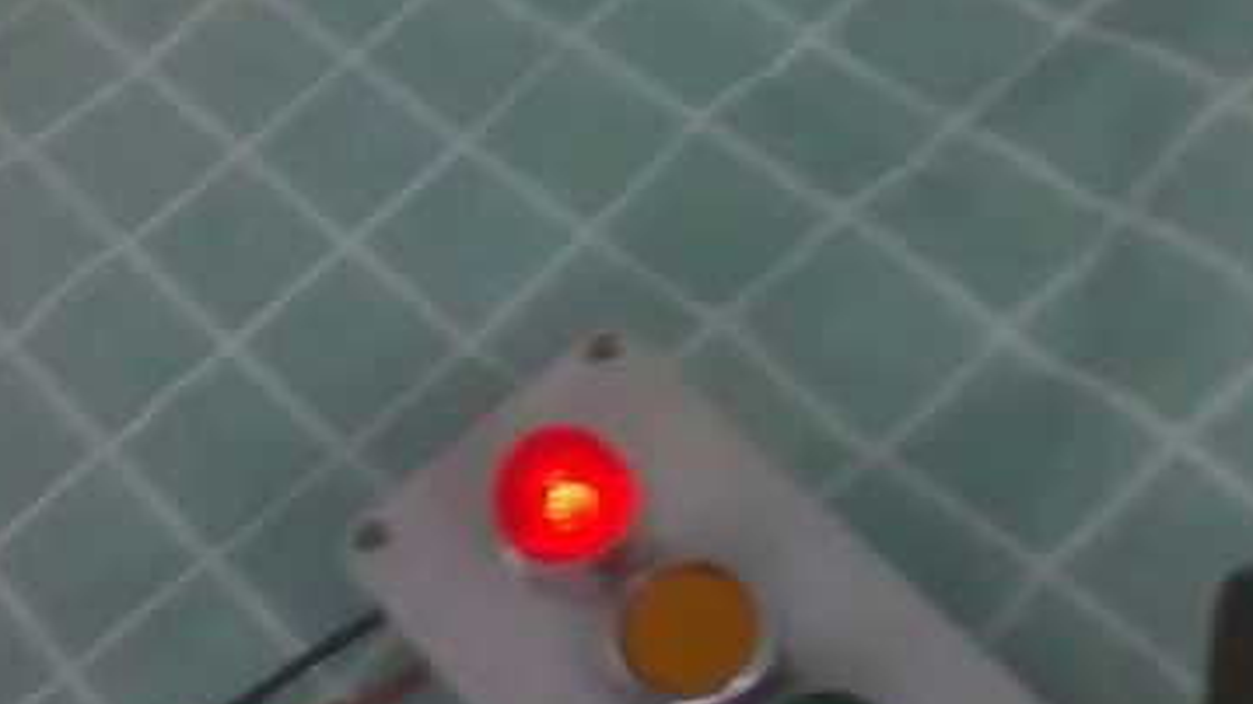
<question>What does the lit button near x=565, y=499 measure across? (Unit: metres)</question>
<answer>0.026 m</answer>
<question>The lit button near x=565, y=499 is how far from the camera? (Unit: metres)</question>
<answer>0.382 m</answer>
